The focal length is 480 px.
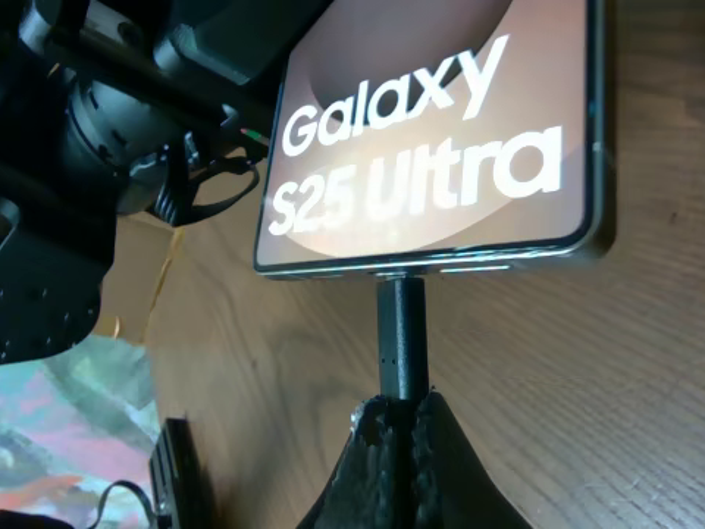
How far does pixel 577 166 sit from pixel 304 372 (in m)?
0.326

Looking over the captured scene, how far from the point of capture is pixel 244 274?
1.756 feet

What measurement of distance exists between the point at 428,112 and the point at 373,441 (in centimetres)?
5.6

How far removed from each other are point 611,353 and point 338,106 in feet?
0.465

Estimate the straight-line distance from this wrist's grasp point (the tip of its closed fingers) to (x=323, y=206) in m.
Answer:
0.048

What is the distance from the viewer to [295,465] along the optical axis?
340 millimetres

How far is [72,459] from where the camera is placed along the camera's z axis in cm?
90.3

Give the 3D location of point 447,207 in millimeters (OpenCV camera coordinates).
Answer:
(15, -9, 76)

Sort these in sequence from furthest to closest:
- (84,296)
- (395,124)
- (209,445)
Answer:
(209,445), (84,296), (395,124)

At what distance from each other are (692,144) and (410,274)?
0.151 m

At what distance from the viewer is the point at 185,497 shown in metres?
0.443

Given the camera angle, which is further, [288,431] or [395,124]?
[288,431]

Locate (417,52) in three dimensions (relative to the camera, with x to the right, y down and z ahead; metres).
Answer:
(0.012, -0.040, 0.089)

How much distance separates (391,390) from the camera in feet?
0.296

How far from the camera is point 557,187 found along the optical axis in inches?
2.49

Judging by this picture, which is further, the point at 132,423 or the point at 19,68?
the point at 132,423

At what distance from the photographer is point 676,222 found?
167 millimetres

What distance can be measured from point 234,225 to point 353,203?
54.4 centimetres

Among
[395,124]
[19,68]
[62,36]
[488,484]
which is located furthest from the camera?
[19,68]

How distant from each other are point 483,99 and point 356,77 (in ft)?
0.114

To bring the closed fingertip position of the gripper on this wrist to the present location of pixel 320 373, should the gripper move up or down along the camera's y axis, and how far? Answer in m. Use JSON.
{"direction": "down", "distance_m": 0.044}

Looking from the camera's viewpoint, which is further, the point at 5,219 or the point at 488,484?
the point at 5,219

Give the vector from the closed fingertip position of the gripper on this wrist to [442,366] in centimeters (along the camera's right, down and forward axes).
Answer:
(4.0, 1.9, 15.2)

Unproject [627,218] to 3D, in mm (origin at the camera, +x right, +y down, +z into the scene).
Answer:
(111, -19, 183)

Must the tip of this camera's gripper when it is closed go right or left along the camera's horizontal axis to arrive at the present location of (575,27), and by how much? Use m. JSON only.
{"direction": "right", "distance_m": 0.024}

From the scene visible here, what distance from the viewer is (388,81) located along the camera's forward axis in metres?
0.093

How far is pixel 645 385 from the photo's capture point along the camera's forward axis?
0.161m
